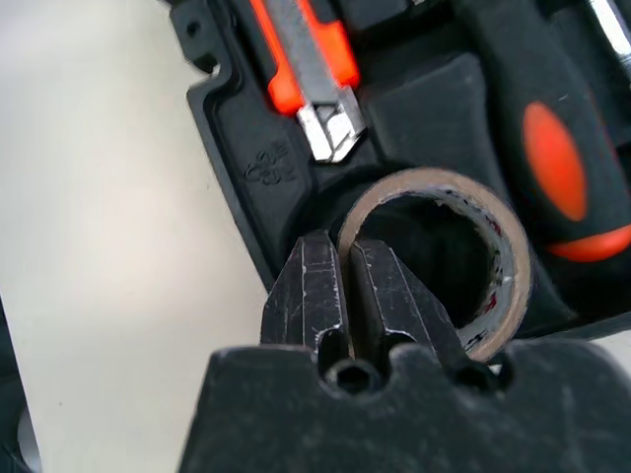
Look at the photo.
### please estimate depth for the small tape roll at (464, 266)
I need it in inches.
4.5 inches

### Find the depth of the spot at pixel (347, 112). I need it in inches.
4.8 inches

### Measure how far the small tape roll at (464, 266) and the spot at pixel (196, 42) are from each other. I need it in inches.
4.4 inches

### Is the spot at pixel (91, 315) or the spot at pixel (516, 299) the nearer one?
the spot at pixel (516, 299)

### Compute the depth of the spot at pixel (381, 163) in camera coordinates. I need it in inches.
4.7 inches

### In this image, is the spot at pixel (286, 289) over 7 inches away from the camera? True or false?
false

### How much distance separates the camera from the spot at pixel (196, 42)? I need it in inches.
5.0 inches

### Find the real distance, not the image one, between the spot at pixel (286, 289) and the spot at pixel (347, 112). I need it in inches.
2.8 inches

